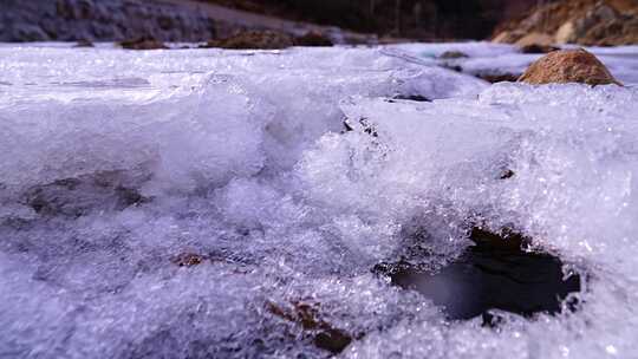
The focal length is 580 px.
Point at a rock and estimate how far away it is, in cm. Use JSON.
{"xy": [568, 70], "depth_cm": 148.3}
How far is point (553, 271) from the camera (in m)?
0.925
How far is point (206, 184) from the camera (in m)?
1.198
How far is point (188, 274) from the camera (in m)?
0.919
